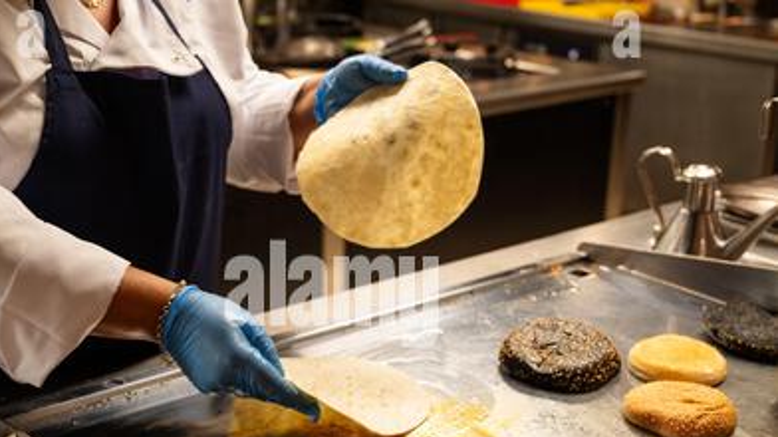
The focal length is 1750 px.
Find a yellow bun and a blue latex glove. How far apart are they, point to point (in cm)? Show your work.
Yellow bun: pixel (681, 412), depth ≈ 160.2 cm
Blue latex glove: pixel (227, 350), depth ≈ 151.4 cm
Difference in the image plane ≈ 41.4 cm
Depth difference = 160.2 − 151.4 = 8.8 cm
Distance = √(difference in the image plane² + depth difference²) = √(41.4² + 8.8²) = 42.3 cm
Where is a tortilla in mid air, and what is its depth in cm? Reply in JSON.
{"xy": [395, 161], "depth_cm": 163.4}
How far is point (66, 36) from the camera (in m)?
1.634
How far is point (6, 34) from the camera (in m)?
1.559
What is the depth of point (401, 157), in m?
1.634
